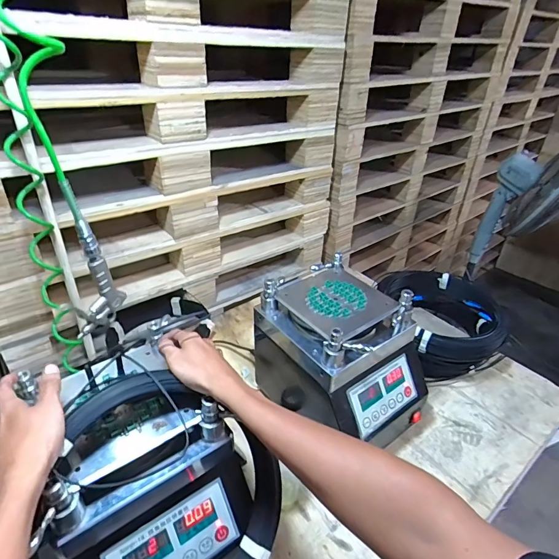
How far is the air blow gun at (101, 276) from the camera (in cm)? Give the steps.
Edge pixels: (82, 218), (82, 338)
True size ≈ 18.1 cm
Apparent size = 338 - 218 = 120 px
Focal length ≈ 380 px
Depth = focal length · true size / apparent size = 380 · 18.1 / 120 = 57.3 cm
